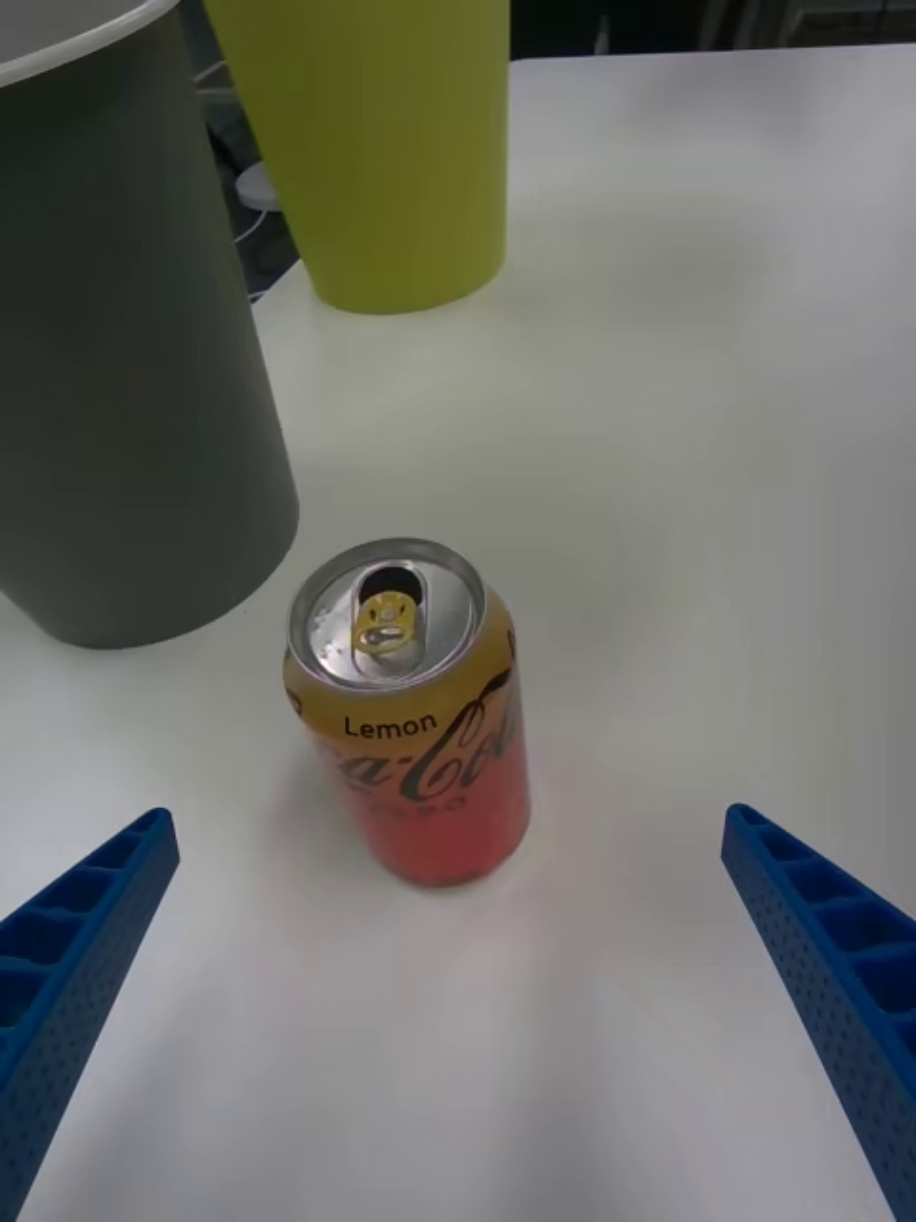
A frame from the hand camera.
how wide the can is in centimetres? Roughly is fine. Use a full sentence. The can has a width of 6 centimetres.
